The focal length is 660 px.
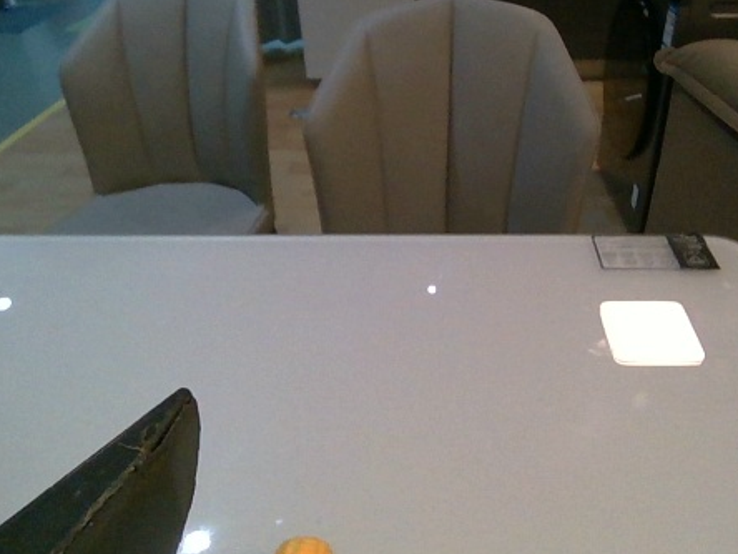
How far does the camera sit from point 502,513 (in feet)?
1.595

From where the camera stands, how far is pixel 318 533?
477mm

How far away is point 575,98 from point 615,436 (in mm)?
539

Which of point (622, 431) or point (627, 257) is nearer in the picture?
point (622, 431)

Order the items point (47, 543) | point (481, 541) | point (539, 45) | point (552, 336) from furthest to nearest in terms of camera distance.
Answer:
point (539, 45) > point (552, 336) > point (481, 541) > point (47, 543)

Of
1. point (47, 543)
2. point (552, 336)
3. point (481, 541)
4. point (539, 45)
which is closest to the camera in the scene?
point (47, 543)

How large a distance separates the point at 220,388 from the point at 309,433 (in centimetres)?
10.7

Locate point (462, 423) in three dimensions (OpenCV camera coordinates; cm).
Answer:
(8.1, 12.6, 56.7)

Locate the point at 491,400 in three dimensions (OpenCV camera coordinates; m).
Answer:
(0.110, 0.110, 0.589)

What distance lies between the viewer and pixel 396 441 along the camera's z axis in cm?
55.2

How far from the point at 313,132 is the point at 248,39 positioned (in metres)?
0.332

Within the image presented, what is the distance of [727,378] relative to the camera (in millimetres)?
597

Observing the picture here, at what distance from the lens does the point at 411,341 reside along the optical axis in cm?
66.6

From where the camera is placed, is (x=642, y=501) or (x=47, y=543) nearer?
(x=47, y=543)

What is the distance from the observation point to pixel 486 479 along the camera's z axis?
51.3 centimetres

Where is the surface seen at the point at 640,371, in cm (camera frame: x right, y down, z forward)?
(25.8, 9.0, 61.1)

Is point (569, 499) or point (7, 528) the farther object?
point (569, 499)

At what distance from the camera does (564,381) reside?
0.605m

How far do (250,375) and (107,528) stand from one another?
568 mm

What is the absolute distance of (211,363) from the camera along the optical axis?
65.2 cm

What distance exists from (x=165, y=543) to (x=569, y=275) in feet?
2.339

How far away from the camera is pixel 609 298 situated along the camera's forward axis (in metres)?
0.709
